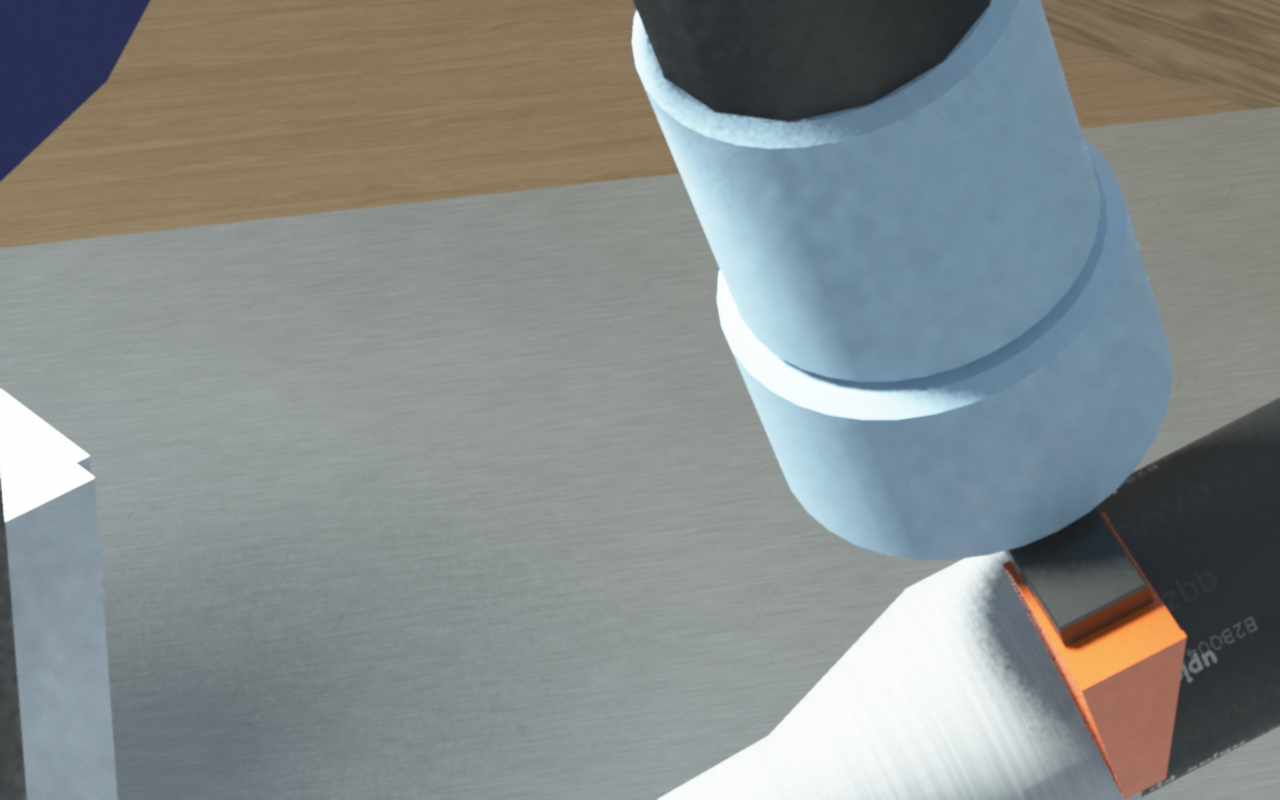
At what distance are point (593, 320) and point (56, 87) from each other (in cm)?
104.0

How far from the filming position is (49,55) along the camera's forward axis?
338 mm

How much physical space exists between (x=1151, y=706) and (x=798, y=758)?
3.47 inches

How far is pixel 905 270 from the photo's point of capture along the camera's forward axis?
76.1 cm

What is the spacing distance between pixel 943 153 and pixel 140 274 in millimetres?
685

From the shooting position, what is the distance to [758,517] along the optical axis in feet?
4.26

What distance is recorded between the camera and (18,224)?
118.24 inches

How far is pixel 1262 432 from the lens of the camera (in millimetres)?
891

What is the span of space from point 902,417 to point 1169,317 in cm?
61.4

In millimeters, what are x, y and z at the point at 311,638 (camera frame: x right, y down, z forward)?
(-94, 68, 1250)

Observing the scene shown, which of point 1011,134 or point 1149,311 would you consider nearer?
point 1011,134

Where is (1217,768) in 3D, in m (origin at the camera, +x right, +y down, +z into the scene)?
(0.159, 0.102, 1.211)

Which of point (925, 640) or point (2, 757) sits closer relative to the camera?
point (2, 757)

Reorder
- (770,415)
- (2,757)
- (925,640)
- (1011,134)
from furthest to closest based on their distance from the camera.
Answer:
1. (925,640)
2. (770,415)
3. (1011,134)
4. (2,757)

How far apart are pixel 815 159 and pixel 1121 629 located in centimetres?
12.1

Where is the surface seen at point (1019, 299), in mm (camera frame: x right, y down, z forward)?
(67, -18, 776)

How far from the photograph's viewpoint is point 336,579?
1272mm

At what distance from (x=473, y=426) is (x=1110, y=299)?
1.838 ft

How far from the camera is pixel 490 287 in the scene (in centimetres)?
139.4

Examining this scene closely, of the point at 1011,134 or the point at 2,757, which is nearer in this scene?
the point at 2,757

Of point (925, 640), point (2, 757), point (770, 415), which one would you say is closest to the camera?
point (2, 757)

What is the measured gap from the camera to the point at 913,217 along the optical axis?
75.2 cm

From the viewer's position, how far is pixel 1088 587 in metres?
0.81
